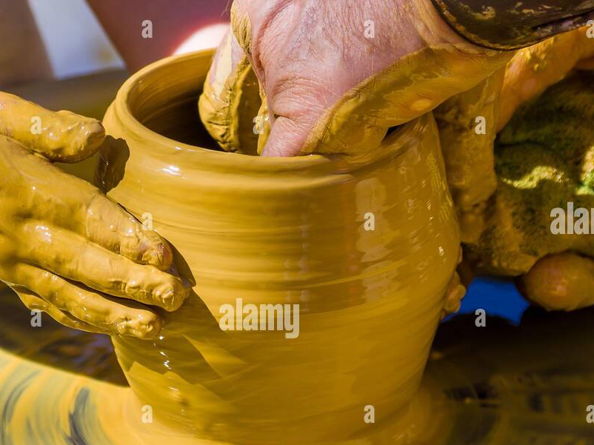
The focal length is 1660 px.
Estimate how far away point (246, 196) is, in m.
0.663
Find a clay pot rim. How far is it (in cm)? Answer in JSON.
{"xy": [242, 159], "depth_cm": 66.5}
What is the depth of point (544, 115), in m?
0.810
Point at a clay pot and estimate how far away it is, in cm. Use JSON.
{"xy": [287, 262], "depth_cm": 67.3}
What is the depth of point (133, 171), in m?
0.687
